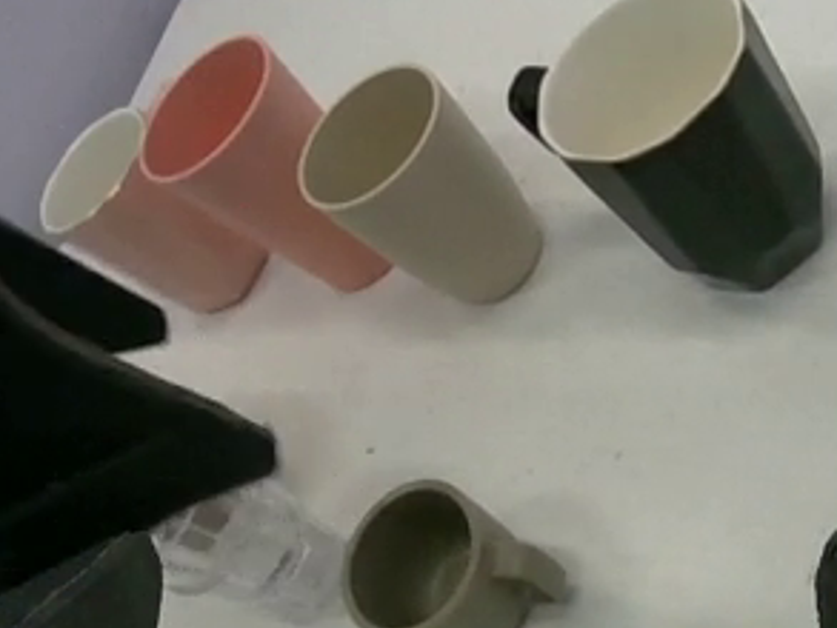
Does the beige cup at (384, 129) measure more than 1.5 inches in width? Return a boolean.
True
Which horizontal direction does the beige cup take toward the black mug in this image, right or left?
Right
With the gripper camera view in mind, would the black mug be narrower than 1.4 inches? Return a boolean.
False
